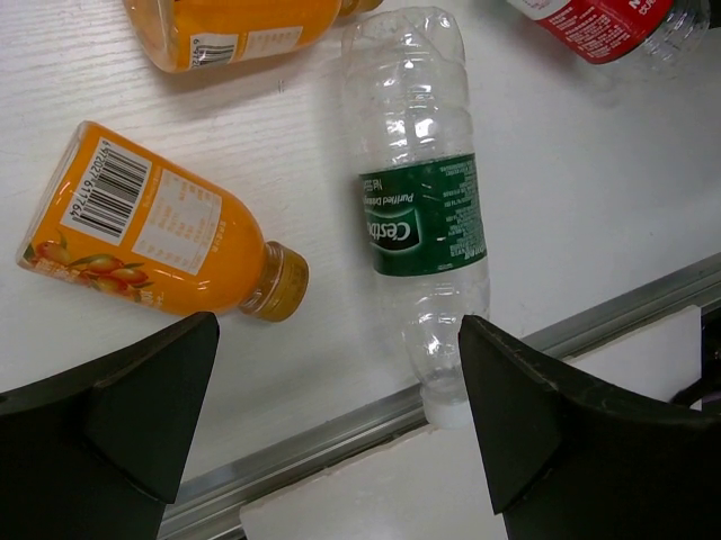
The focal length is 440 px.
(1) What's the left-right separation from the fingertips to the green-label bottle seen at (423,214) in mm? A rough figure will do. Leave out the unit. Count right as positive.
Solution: 39
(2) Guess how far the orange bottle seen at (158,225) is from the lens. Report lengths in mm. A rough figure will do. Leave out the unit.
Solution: 166
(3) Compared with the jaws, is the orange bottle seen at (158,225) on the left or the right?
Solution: left
